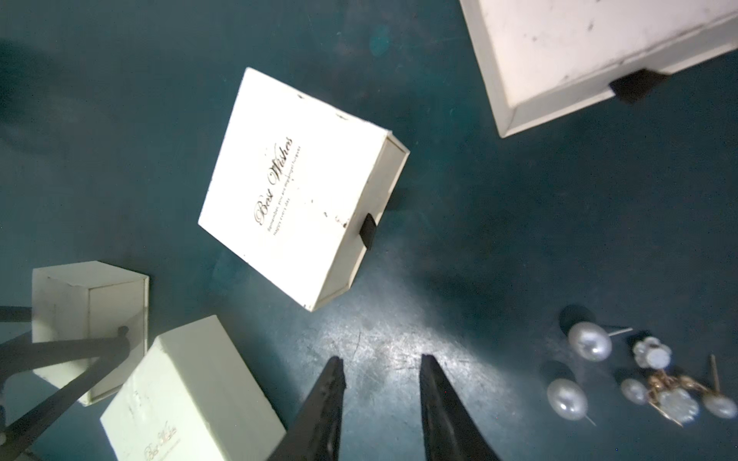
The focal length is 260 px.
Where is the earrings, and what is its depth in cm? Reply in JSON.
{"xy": [634, 390], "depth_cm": 10.2}
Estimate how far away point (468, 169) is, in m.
0.124
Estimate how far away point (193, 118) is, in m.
0.188
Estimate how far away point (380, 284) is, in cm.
14.1
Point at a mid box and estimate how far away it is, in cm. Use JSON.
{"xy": [296, 187], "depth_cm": 11.4}
